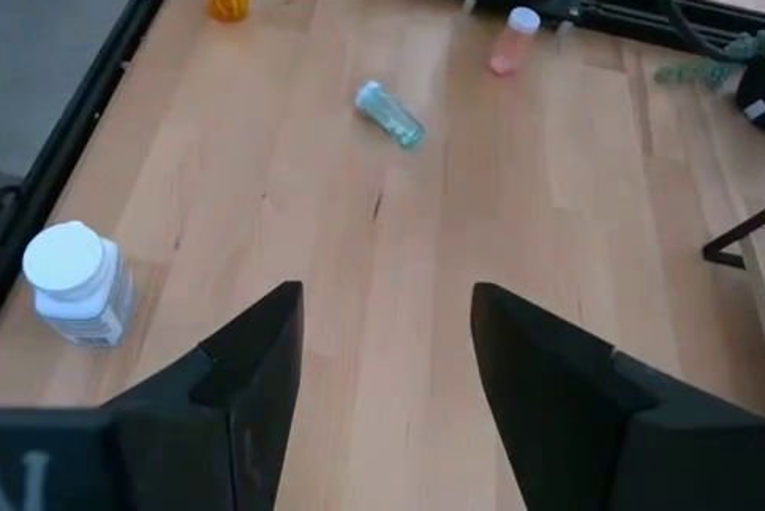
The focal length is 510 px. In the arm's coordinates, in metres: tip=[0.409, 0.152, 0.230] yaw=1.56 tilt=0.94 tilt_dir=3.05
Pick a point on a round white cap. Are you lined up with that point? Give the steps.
Round white cap: pixel (64, 255)
Going straight down, the gripper lands at: (313, 469)
Gap right in the picture ≈ -0.141 m
Gap up in the picture ≈ 0.087 m
Picture right, in the arm's axes = (cos(yaw), sin(yaw)) = (cos(1.56), sin(1.56)) = (0.011, 1.000)
Picture up, in the arm's axes = (-sin(yaw), cos(yaw)) = (-1.000, 0.011)
Move = gap right · picture right + gap up · picture up = -0.141 · (0.011, 1.000) + 0.087 · (-1.000, 0.011) = (-0.089, -0.140) m
Goal = tip + move = (0.409, 0.152) + (-0.089, -0.140) = (0.320, 0.012) m
Distance to move = √((-0.089)² + (-0.140)²) = 0.166 m
Lined up (within 0.02 m)? 0.166 ≥ 0.02, so no
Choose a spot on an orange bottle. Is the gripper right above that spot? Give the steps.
Orange bottle: pixel (520, 29)
Going straight down, the gripper lands at: (313, 469)
Gap right in the picture ≈ 0.168 m
Gap up in the picture ≈ 0.353 m
Picture right, in the arm's axes = (cos(yaw), sin(yaw)) = (cos(1.56), sin(1.56)) = (0.011, 1.000)
Picture up, in the arm's axes = (-sin(yaw), cos(yaw)) = (-1.000, 0.011)
Move = gap right · picture right + gap up · picture up = 0.168 · (0.011, 1.000) + 0.353 · (-1.000, 0.011) = (-0.351, 0.172) m
Goal = tip + move = (0.409, 0.152) + (-0.351, 0.172) = (0.058, 0.324) m
Distance to move = √((-0.351)² + 0.172²) = 0.391 m
Lined up (within 0.02 m)? 0.391 ≥ 0.02, so no
